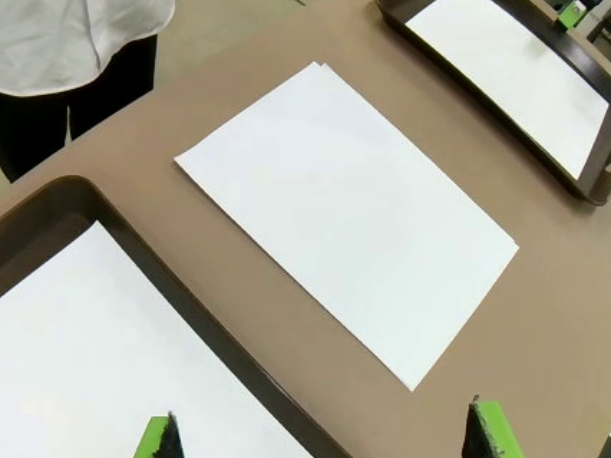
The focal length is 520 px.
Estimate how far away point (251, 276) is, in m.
0.442
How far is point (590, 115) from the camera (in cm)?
65.6
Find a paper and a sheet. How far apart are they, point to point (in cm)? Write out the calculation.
Paper: at (320, 180), depth: about 49.7 cm
Sheet: at (547, 98), depth: about 63.9 cm
Difference across the image: about 35.6 cm
Depth difference = 63.9 - 49.7 = 14.2 cm
Distance = sqrt(difference across the image^2 + depth difference^2) = sqrt(35.6^2 + 14.2^2) = 38.3 cm
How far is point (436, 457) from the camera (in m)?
0.421
